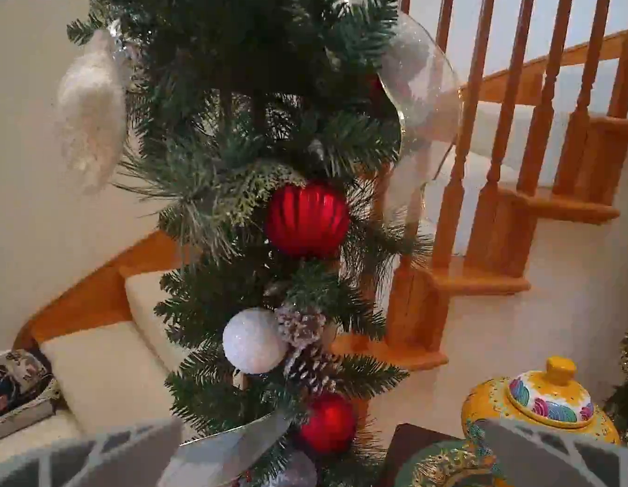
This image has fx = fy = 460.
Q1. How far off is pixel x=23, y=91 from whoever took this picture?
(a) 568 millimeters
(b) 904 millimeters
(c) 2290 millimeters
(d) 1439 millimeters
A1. d

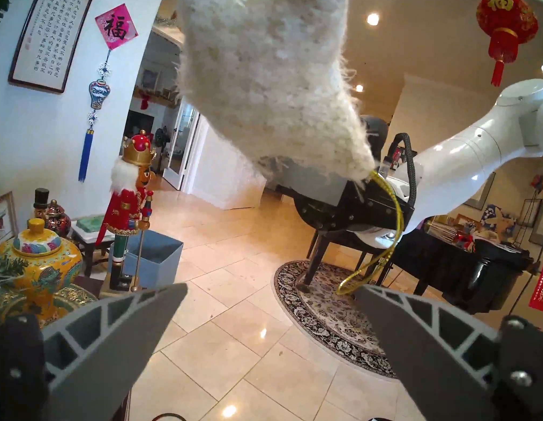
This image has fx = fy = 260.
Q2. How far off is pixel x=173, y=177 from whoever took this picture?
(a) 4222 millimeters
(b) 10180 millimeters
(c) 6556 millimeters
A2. a

